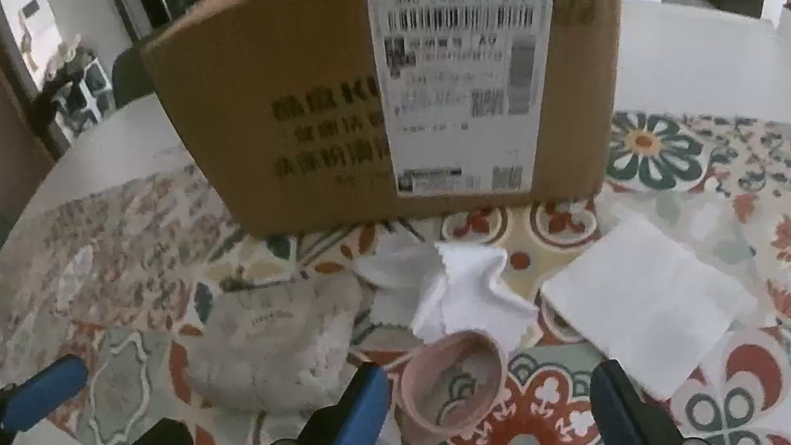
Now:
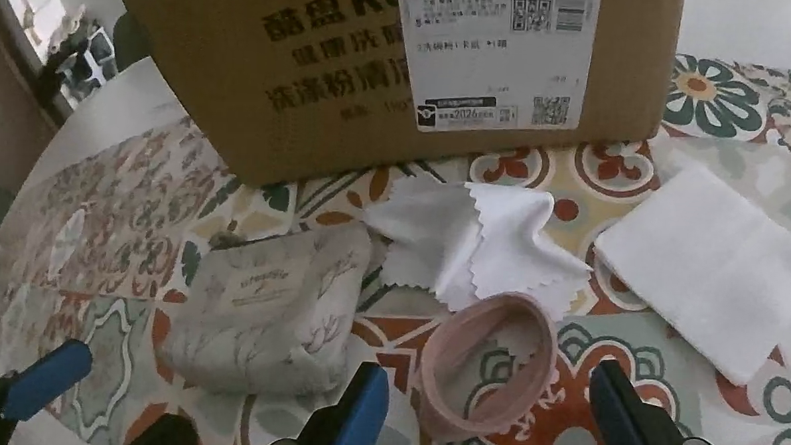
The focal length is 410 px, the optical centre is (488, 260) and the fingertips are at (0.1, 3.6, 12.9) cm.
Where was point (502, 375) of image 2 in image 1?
[465, 394]
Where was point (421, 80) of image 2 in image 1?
[399, 156]
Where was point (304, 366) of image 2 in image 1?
[309, 388]
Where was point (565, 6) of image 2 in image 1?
[515, 95]
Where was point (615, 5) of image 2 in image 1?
[556, 91]
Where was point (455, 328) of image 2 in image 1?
[429, 357]
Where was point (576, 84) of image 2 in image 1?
[527, 156]
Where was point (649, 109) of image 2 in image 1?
[590, 174]
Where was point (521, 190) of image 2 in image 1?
[482, 247]
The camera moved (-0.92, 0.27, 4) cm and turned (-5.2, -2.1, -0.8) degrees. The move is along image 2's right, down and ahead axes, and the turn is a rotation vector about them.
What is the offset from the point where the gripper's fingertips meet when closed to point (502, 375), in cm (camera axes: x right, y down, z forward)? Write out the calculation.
Same point in image 1: (465, 394)
Lens distortion: small
Corrected for the turn = (465, 394) rotated by (5.2, 2.1, 0.8) degrees = (479, 354)
Shift in x = 479 - 502 = -23 px
Pixels from centre = 479 - 488 = -9 px
Depth = (focal length * move right - pixels from centre * move ahead) / shift = (410 * (-0.92) - (-9) * 4) / (-23) = (-377.2 - (-36)) / (-23) = -341.2 / (-23) = 14.8 cm
Right of the camera = (x - centre x) * depth / focal length = (502 - 488) * 14.8 / 410 = 0.5 cm
Down from the camera = (y - centre y) * depth / focal length = (375 - 260) * 14.8 / 410 = 4.2 cm
Offset = (right, down, depth) - fingertips = (0.5, 4.2, 14.8) - (0.1, 3.6, 12.9) = (0.4, 0.6, 1.9) cm
Between the fingers? no
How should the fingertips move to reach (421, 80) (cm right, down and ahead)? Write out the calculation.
Same point in image 1: (399, 156)
Lens distortion: too large to triangulate
Estimated depth ~ 15.7 cm
Right of the camera ~ -2.8 cm
Down from the camera ~ -7.5 cm
Offset = (right, down, depth) - fingertips = (-2.8, -7.5, 15.7) - (0.1, 3.6, 12.9) = (-2.9, -11.1, 2.8) cm
Between the fingers? no
